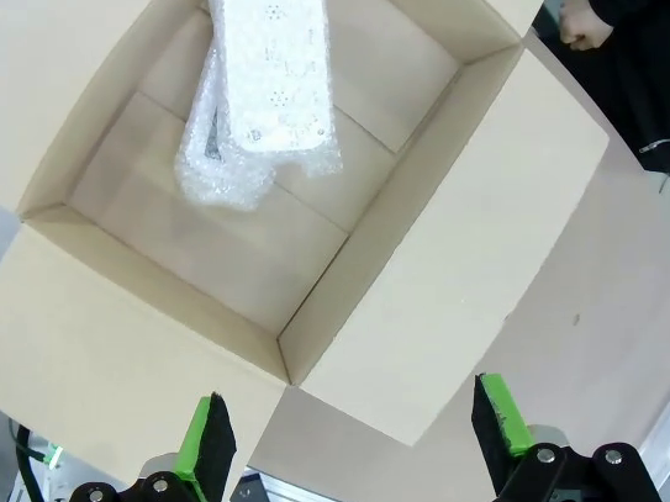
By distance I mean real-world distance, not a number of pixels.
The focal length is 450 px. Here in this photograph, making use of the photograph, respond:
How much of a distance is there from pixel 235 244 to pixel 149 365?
0.148 meters

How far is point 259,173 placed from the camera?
13.50 inches

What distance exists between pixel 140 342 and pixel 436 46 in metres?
0.389

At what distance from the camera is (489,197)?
0.342 m

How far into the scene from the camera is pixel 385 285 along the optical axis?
1.103 ft

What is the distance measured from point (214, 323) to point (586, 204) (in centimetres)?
46.3

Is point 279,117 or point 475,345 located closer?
point 279,117

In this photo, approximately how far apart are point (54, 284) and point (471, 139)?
1.089 ft

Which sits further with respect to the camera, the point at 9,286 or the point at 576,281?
the point at 576,281

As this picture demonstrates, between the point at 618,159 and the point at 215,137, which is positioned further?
the point at 618,159

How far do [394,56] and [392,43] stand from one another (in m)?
0.013

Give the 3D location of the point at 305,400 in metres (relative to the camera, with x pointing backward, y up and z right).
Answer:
(-0.461, -0.160, -0.031)

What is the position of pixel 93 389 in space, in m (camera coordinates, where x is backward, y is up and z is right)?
(-0.275, -0.097, -0.172)

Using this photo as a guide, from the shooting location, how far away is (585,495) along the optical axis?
81mm

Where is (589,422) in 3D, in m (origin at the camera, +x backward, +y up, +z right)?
(-0.592, -0.267, 0.406)

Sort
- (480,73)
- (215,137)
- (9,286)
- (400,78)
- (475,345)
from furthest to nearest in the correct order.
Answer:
(400,78) > (480,73) > (475,345) > (215,137) > (9,286)

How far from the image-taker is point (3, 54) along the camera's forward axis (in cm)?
22.9

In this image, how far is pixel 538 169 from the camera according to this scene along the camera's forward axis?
1.139 ft

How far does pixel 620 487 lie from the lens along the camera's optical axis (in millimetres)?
74

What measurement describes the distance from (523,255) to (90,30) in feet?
1.241

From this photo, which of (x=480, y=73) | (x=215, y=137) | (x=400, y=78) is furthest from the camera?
(x=400, y=78)

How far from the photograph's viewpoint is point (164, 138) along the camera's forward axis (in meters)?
0.374

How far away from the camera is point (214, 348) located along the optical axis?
0.323 meters
